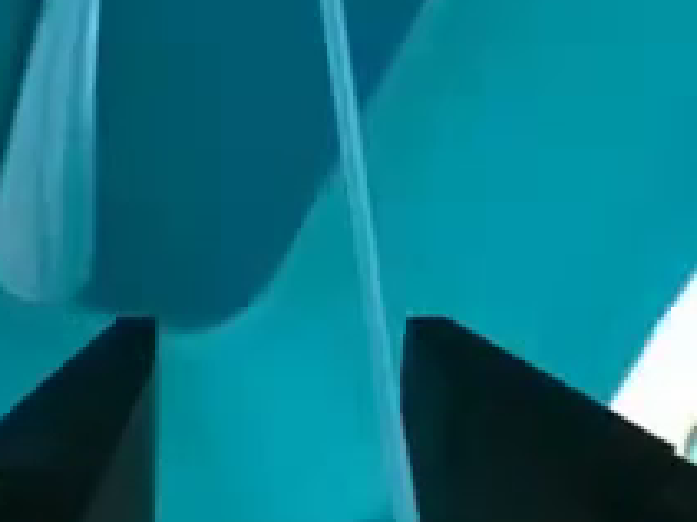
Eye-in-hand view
Please tell me the depth of the point at <579, 503> as seen from the camera.
2.9 inches
How far back from the lens is the point at <110, 358>?
3.6 inches
What's the distance between the point at <34, 140> and the point at <579, 503>?
4.4 inches
Give me the depth of the point at <34, 140>.
6.3 inches
Straight-line distance, the point at <338, 94> to the point at <110, 358>?
4.0 inches
Could you tell me how far apart the point at <183, 163> and the point at <606, 51> really are?
2.7 inches
